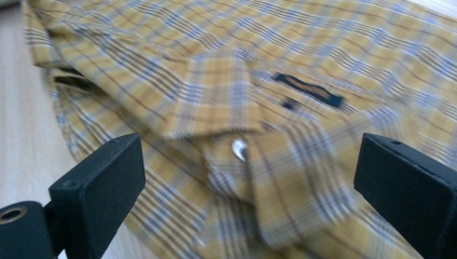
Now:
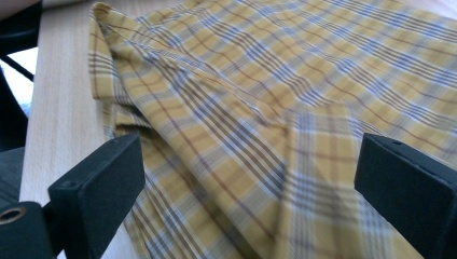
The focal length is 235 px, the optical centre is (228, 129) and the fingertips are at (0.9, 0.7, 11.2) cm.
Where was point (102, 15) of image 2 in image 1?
[35, 3]
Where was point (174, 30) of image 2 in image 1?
[104, 13]
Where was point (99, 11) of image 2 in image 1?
[32, 0]
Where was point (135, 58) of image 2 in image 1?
[68, 32]
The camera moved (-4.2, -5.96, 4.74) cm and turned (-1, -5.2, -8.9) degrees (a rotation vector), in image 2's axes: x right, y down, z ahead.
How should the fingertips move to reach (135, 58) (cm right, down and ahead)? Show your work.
In image 1: (68, 32)
Lens distortion: small
Without the rotation = (68, 32) rotated by (1, 5.2, 8.9) degrees = (112, 11)
Disparity in y = 11 - 58 = -47 px
Pixels from centre = 11 - 129 = -118 px
Depth = (focal length · move down - pixels from centre · move ahead) / disparity = (235 · (-5.96) - (-118) · 4.74) / (-47) = (-1400.6 - (-559.32)) / (-47) = -841.28 / (-47) = 17.9 cm
Right of the camera = (x - centre x) · depth / focal length = (135 - 228) · 17.9 / 235 = -7.1 cm
Down from the camera = (y - centre y) · depth / focal length = (58 - 129) · 17.9 / 235 = -5.4 cm
From the fingertips = (right, down, depth) - fingertips = (-7.1, -5.4, 17.9) - (0.9, 0.7, 11.2) = (-8.0, -6.1, 6.7) cm
If I closed now, would that point be between the fingertips? no
